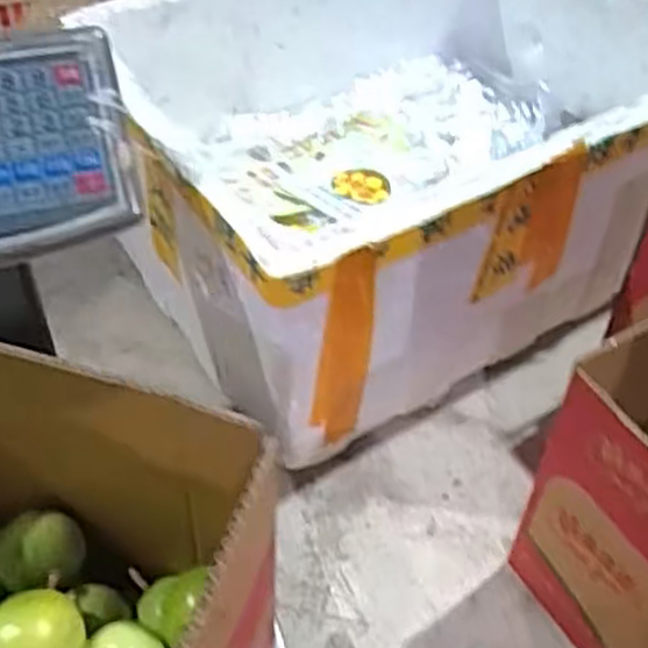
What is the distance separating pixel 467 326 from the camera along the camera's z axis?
862 millimetres

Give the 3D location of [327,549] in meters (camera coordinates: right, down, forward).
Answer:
(0.004, 0.207, 0.827)

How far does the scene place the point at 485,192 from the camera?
712 mm

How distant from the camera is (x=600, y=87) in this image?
1040mm

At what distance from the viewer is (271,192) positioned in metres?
0.956

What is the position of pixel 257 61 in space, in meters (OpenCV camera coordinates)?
(-0.079, -0.314, 1.028)

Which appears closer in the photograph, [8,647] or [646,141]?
[8,647]

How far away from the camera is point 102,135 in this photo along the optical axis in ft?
2.175

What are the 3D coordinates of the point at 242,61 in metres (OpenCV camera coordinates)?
(-0.096, -0.312, 1.021)

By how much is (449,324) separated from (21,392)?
0.441 meters

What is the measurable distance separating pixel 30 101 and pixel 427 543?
518 millimetres

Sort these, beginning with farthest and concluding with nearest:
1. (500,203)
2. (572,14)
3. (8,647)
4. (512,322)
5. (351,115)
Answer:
(351,115), (572,14), (512,322), (500,203), (8,647)

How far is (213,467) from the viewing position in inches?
19.54

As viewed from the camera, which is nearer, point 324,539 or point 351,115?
point 324,539

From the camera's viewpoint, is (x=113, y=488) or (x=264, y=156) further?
(x=264, y=156)

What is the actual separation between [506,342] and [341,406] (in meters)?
0.225

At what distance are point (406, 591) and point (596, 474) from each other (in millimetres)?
245

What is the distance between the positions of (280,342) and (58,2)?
0.609 metres

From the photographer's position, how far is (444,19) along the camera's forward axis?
1113 mm

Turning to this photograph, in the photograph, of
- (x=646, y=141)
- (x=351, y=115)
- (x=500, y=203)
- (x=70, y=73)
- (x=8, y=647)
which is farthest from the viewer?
(x=351, y=115)

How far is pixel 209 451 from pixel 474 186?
349 millimetres

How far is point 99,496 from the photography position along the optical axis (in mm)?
572

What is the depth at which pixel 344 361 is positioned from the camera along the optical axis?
0.772 m
